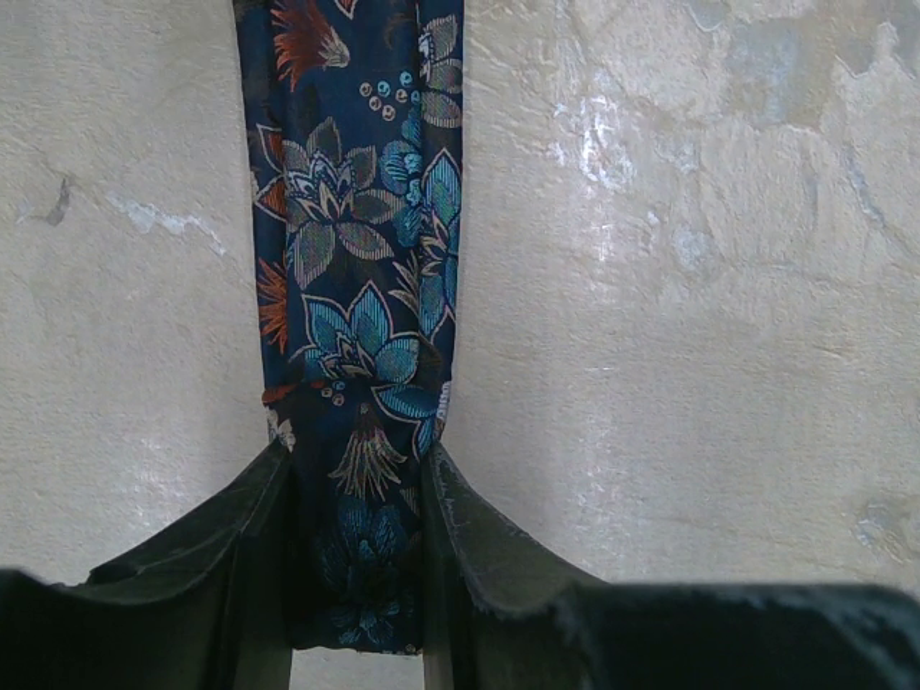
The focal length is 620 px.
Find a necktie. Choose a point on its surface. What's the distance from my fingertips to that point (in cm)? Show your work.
Where the fingertips would meet: pixel (362, 450), depth ~ 14.8 cm
Necktie: pixel (348, 61), depth ~ 13.4 cm
Ahead = object depth - fingertip depth = 13.4 - 14.8 = -1.4 cm
Right of the fingertips ~ -0.2 cm
Down from the fingertips ~ -8.6 cm
Total distance = sqrt(ahead**2 + right**2 + down**2) = sqrt((-1.4)**2 + (-0.2)**2 + (-8.6)**2) = 8.7 cm
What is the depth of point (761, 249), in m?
0.151
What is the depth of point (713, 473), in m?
0.159
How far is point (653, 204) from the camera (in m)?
0.149
